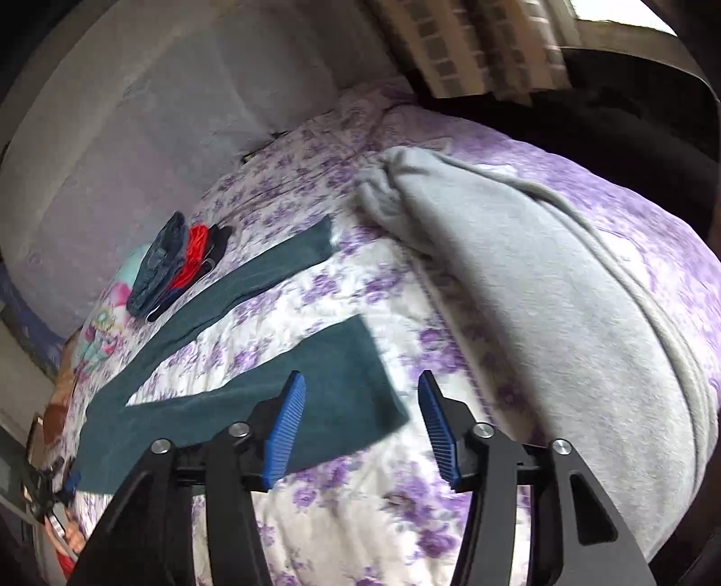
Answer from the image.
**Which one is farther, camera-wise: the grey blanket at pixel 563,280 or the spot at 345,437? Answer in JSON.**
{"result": "spot at 345,437"}

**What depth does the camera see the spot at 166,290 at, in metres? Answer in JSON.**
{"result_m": 0.502}

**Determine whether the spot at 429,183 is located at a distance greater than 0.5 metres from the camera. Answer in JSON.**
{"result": false}

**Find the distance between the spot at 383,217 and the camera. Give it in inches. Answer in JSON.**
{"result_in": 11.3}

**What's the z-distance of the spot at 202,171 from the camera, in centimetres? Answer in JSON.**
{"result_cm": 66.8}

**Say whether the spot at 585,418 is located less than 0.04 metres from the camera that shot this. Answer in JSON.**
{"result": false}

